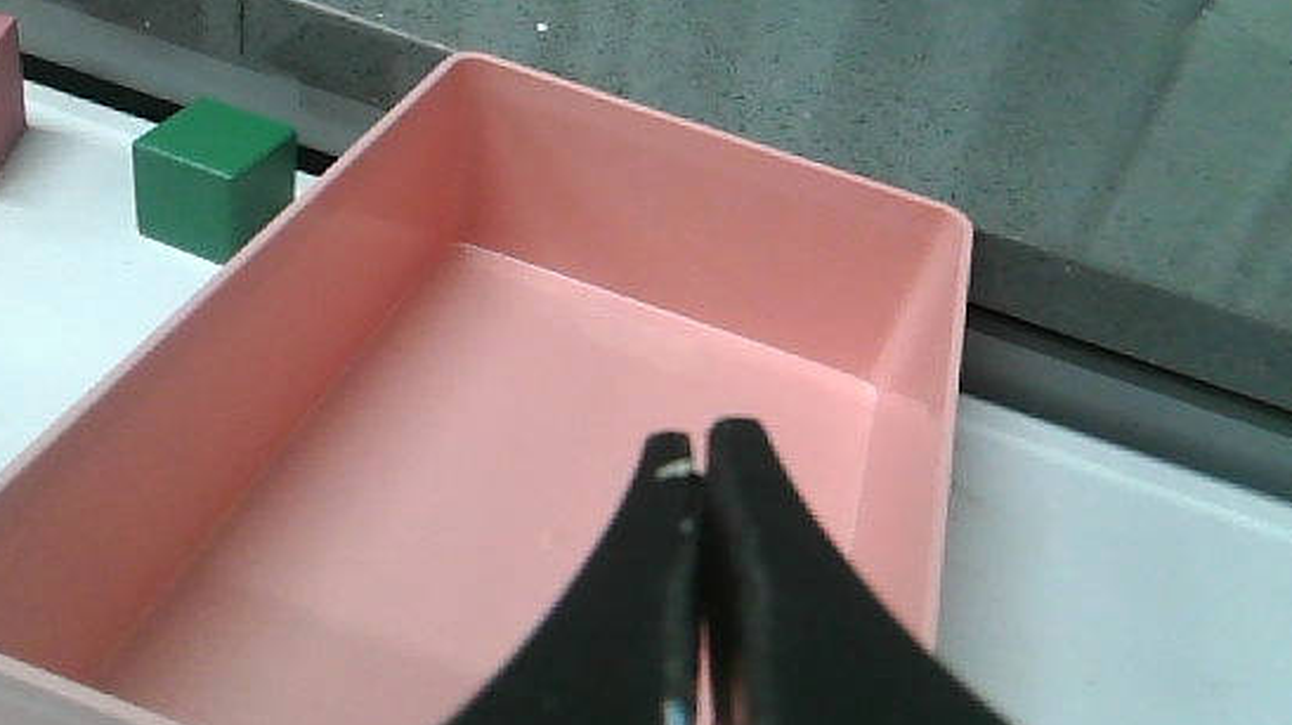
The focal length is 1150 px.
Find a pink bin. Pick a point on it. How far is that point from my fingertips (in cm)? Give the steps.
Where the fingertips would meet: pixel (719, 513), depth ≈ 11.7 cm
Pink bin: pixel (265, 560), depth ≈ 39.1 cm
Ahead = object depth - fingertip depth = 39.1 - 11.7 = 27.4 cm
Right of the fingertips ≈ -15.1 cm
Down from the fingertips ≈ 8.9 cm
Distance = √(ahead² + right² + down²) = √(27.4² + (-15.1)² + 8.9²) = 32.5 cm
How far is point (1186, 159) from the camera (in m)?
0.60
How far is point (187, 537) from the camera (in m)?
0.38
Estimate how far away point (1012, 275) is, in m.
0.51
